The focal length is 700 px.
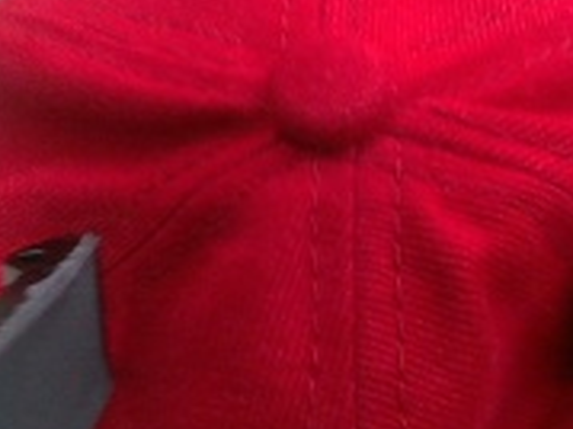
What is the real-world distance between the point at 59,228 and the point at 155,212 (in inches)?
0.71

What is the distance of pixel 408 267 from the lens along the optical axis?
0.314 ft

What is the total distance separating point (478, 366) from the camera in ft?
0.311

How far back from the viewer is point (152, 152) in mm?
113

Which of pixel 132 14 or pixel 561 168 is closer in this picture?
pixel 561 168

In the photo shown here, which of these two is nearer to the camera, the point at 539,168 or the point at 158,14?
the point at 539,168

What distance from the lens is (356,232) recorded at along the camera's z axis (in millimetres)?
97

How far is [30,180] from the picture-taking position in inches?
4.63

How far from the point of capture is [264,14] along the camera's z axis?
11.8cm

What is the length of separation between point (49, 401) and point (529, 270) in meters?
0.069

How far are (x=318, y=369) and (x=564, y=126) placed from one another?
0.055 metres

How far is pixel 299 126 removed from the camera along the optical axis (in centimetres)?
10.3

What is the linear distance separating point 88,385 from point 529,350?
65 millimetres

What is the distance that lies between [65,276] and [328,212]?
0.036 meters

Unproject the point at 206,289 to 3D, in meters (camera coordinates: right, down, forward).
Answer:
(-0.012, 0.011, 0.102)

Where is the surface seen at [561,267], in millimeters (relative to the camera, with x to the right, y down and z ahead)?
(42, 8, 105)

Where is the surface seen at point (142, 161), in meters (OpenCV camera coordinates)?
(-0.023, -0.008, 0.112)

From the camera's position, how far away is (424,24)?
117mm

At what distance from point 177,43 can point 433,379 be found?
6.9 centimetres

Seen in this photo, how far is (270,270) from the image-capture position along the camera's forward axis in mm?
97
